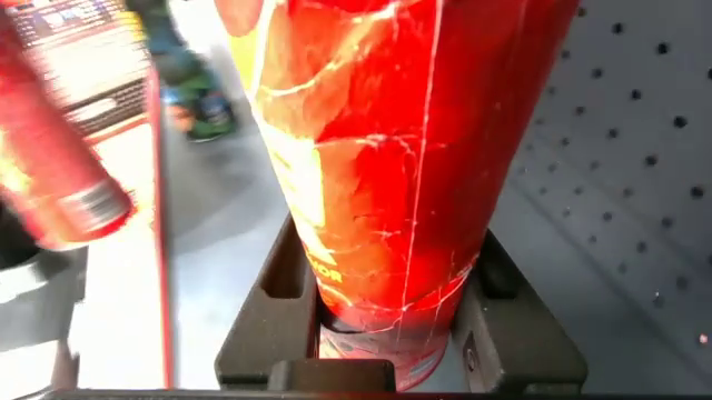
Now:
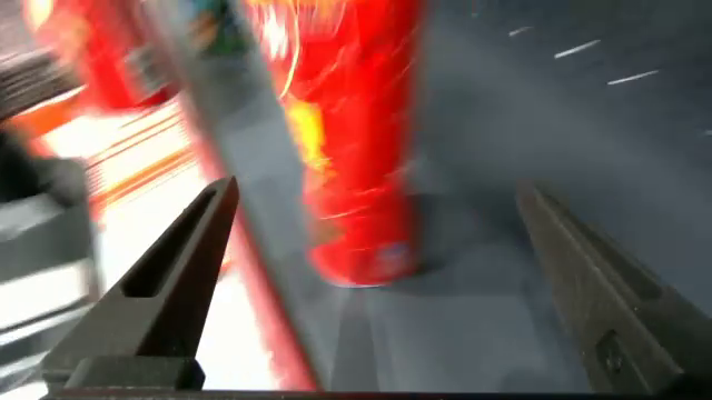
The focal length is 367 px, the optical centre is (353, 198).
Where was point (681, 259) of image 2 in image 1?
out of view
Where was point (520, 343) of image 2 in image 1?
out of view
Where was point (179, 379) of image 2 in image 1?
on the gripper
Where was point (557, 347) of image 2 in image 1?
out of view
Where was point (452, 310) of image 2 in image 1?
out of view
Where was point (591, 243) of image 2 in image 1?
on the gripper
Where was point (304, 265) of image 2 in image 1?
out of view
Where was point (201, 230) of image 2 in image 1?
on the gripper
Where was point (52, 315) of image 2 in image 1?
out of view
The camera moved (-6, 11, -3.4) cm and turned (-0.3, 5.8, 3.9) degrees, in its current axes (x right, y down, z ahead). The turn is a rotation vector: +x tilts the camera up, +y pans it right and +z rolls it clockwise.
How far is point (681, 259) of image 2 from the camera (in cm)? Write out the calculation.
In image 1: out of view, so can't triangulate
Estimated depth ≈ 23.5 cm
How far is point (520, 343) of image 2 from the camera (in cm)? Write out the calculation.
In image 1: out of view, so can't triangulate
Estimated depth ≈ 20.5 cm
